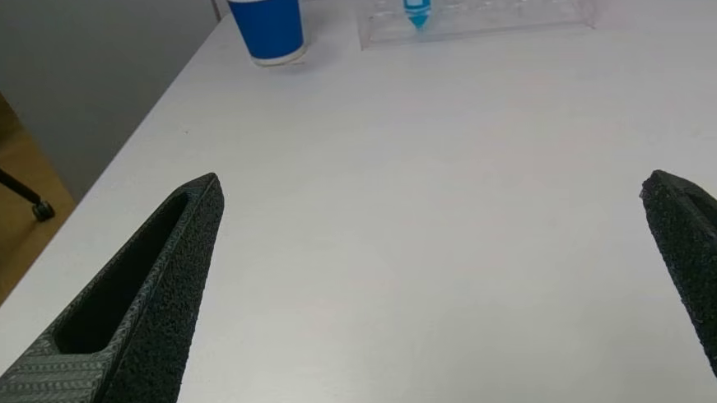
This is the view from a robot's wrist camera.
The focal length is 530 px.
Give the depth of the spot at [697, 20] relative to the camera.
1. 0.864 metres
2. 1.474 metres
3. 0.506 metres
3. 0.506 metres
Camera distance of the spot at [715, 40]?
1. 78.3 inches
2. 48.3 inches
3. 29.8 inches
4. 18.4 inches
4. 18.4 inches
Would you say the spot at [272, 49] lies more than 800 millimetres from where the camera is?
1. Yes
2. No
2. No
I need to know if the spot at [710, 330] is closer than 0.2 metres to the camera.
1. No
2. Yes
2. Yes
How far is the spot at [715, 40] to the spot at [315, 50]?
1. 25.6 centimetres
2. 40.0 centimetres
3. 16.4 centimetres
2. 40.0 centimetres
